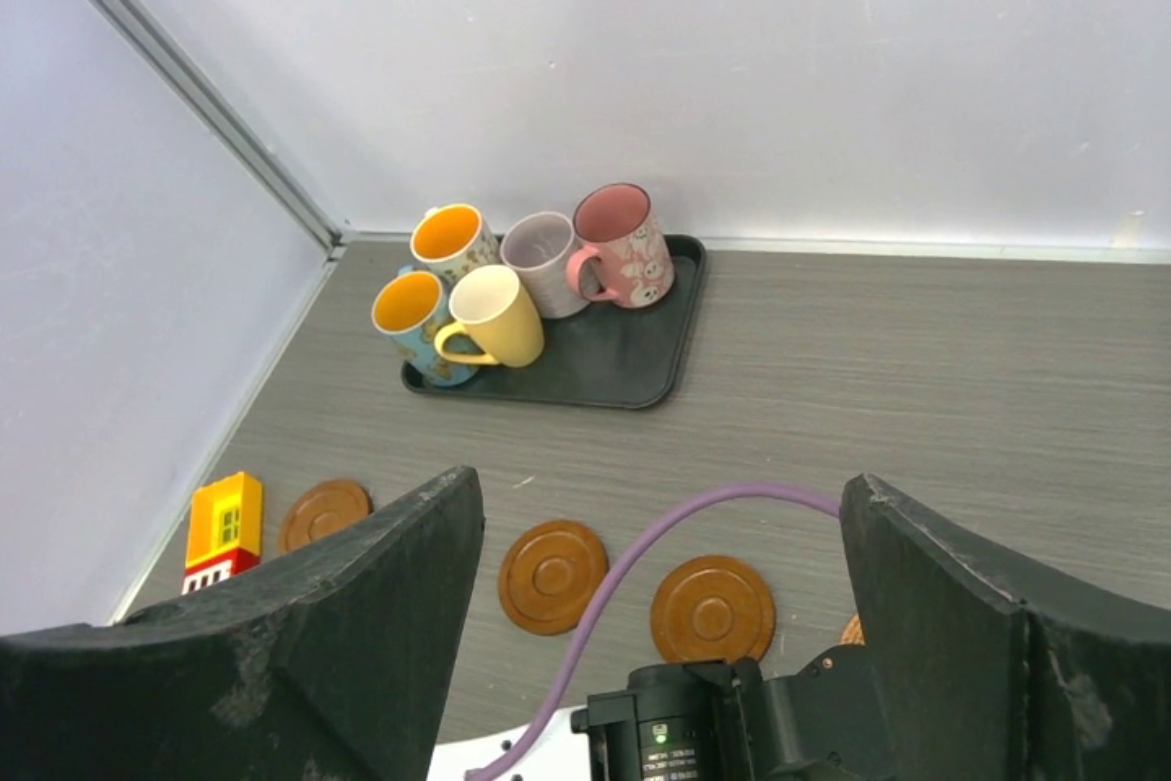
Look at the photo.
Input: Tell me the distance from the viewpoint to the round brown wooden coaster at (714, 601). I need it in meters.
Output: 0.620 m
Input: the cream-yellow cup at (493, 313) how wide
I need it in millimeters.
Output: 95 mm
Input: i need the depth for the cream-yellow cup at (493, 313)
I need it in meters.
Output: 0.771 m
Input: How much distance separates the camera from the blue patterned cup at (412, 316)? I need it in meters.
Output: 0.780 m
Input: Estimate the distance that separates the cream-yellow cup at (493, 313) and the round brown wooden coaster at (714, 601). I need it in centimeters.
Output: 38.9 cm
